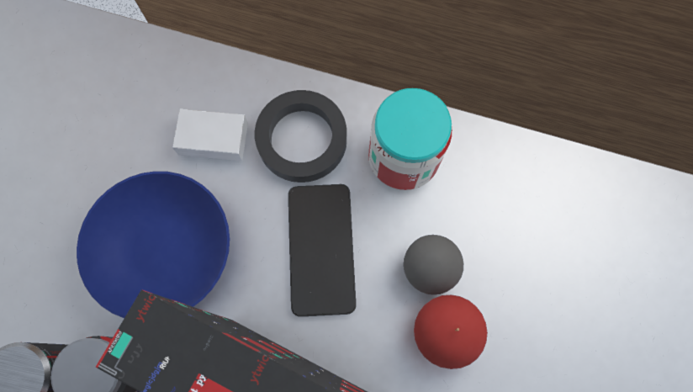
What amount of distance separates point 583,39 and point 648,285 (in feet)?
1.289

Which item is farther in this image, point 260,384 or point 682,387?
point 682,387

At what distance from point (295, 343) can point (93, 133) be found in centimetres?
36.0

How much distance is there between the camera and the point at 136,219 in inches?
27.56

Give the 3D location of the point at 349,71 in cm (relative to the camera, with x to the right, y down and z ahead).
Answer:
(0.6, -25.4, 121.5)

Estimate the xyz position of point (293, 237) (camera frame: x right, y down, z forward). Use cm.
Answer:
(-6.1, 4.9, 69.3)

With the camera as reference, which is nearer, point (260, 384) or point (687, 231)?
point (260, 384)

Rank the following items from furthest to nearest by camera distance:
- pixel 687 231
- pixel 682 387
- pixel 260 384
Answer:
pixel 687 231, pixel 682 387, pixel 260 384

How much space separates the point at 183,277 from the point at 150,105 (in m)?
0.224

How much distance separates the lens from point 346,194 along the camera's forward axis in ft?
2.317

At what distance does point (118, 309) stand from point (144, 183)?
145 millimetres

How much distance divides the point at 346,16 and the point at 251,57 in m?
0.314

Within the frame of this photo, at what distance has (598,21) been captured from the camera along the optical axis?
837 mm

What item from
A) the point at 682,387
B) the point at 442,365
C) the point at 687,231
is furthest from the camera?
the point at 687,231

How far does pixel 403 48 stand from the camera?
3.493 feet

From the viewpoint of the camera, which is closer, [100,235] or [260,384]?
[260,384]

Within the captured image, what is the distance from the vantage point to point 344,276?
680mm

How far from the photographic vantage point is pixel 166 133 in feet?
2.415

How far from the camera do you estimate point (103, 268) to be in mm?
672

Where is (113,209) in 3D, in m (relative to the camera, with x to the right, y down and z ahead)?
(-0.269, 0.015, 0.685)

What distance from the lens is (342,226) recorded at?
2.283ft

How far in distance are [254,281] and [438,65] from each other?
58.9cm

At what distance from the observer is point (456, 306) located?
61.5 centimetres
